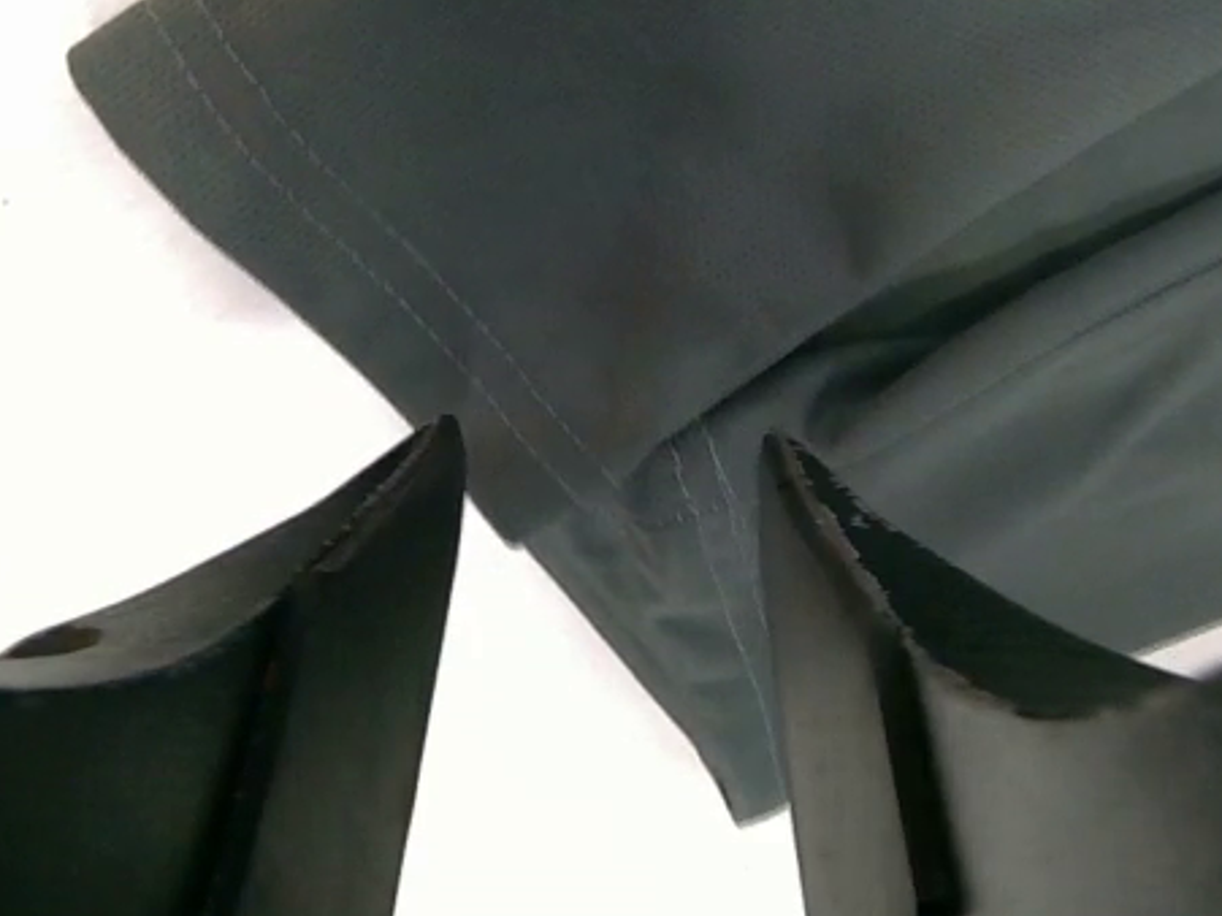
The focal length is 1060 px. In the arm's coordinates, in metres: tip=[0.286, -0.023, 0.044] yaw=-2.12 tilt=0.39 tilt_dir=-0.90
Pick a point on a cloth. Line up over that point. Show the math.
Cloth: pixel (976, 79)
Going straight down, the gripper lands at: (598, 385)
Error right in the image ≈ 0.060 m
Error up in the image ≈ 0.042 m
Image right, in the arm's axes = (cos(yaw), sin(yaw)) = (cos(-2.12), sin(-2.12)) = (-0.522, -0.853)
Image up, in the arm's axes = (-sin(yaw), cos(yaw)) = (0.853, -0.522)
Move = error right × image right + error up × image up = 0.060 × (-0.522, -0.853) + 0.042 × (0.853, -0.522) = (0.005, -0.073) m
Target = tip + move = (0.286, -0.023) + (0.005, -0.073) = (0.291, -0.096) m
Distance to move = √(0.005² + (-0.073)²) = 0.073 m
Lined up before the move (within 0.02 m)? 0.073 ≥ 0.02, so no
